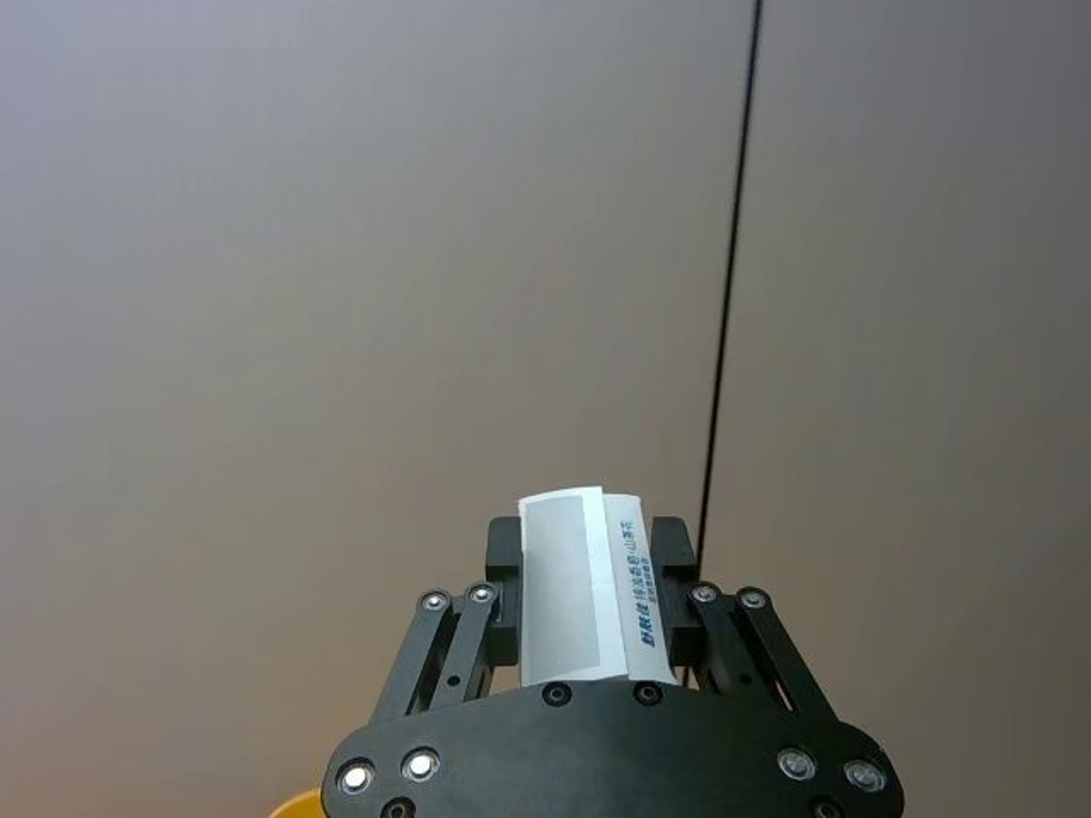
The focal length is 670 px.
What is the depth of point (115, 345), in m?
0.298
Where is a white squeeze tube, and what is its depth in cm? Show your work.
Position in the image: (592, 626)
Opposite edges: (523, 587), (653, 584)
Size in the image = sqrt((653 - 523)^2 + (587 - 584)^2) = 130 px
Actual size ≈ 3.1 cm
Depth = focal length * actual size / size in the image = 670 * 3.1 / 130 = 16.0 cm
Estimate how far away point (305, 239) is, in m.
0.301
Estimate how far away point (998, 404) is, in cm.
36.6
